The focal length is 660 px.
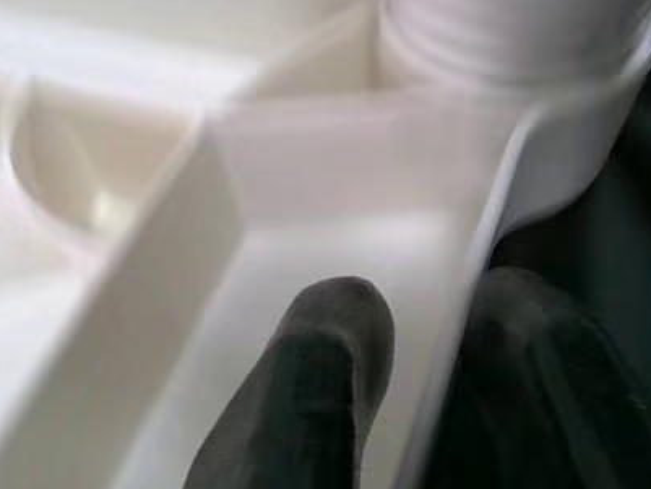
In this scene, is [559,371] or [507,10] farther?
[507,10]

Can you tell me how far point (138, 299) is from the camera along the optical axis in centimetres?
12.7

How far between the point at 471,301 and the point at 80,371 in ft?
0.221

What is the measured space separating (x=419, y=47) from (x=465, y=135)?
0.020 m

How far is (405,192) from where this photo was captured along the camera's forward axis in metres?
0.145

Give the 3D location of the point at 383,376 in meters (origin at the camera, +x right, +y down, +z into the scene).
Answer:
(0.008, 0.018, 0.086)

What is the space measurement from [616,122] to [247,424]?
0.117 m

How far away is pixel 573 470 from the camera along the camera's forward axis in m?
0.057

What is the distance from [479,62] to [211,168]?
6.0cm

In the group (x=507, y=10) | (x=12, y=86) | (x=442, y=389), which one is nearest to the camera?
(x=442, y=389)

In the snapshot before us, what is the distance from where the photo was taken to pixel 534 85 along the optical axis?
12.9 centimetres

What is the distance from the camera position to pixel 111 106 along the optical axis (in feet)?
0.520

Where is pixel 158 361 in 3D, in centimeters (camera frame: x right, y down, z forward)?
(-3.3, 2.3, 13.2)

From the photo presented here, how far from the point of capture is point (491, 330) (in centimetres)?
8.0

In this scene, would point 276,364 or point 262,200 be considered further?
point 262,200

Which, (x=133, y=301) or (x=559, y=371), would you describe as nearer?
(x=559, y=371)

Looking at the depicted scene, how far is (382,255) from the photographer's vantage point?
14.3cm

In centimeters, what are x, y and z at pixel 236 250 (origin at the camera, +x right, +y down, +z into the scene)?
(-2.0, 0.2, 15.3)

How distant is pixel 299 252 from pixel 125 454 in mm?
55

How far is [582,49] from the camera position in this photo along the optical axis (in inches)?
4.96

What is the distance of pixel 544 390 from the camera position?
6.5cm

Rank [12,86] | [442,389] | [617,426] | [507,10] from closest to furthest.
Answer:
1. [617,426]
2. [442,389]
3. [507,10]
4. [12,86]
